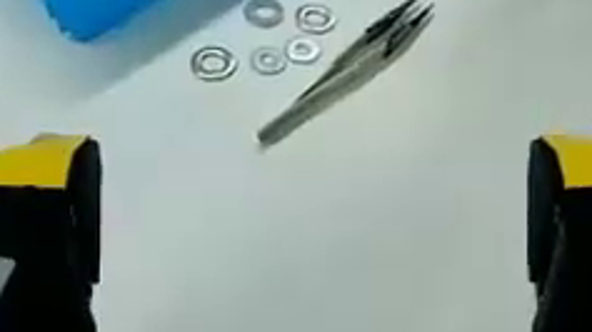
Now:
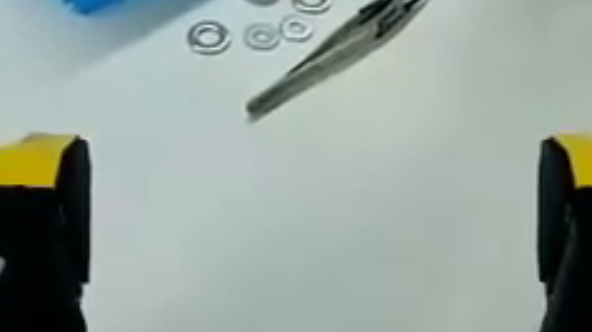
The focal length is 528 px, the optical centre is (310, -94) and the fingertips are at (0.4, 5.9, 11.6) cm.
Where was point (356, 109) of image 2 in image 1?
[364, 132]
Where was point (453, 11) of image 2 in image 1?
[454, 22]
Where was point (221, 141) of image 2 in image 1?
[228, 166]
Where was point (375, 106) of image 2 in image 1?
[385, 126]
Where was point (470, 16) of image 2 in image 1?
[471, 25]
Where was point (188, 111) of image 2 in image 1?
[194, 138]
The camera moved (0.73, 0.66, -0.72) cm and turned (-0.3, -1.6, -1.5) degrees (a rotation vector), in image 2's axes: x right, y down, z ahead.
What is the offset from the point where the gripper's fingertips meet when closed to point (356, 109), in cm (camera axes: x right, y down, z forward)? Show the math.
Same point in image 1: (364, 132)
Lens distortion: too large to triangulate
Estimated depth: about 20.6 cm
Right of the camera: about 1.9 cm
Down from the camera: about 8.4 cm
Offset = (right, down, depth) - fingertips = (1.9, 8.4, 20.6) - (0.4, 5.9, 11.6) = (1.5, 2.5, 9.0) cm
Between the fingers? no
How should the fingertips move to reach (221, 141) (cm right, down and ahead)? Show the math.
Same point in image 1: (228, 166)
Lens distortion: too large to triangulate
Estimated depth: about 18.6 cm
Right of the camera: about -3.4 cm
Down from the camera: about 9.0 cm
Offset = (right, down, depth) - fingertips = (-3.4, 9.0, 18.6) - (0.4, 5.9, 11.6) = (-3.8, 3.1, 7.0) cm
Between the fingers? no
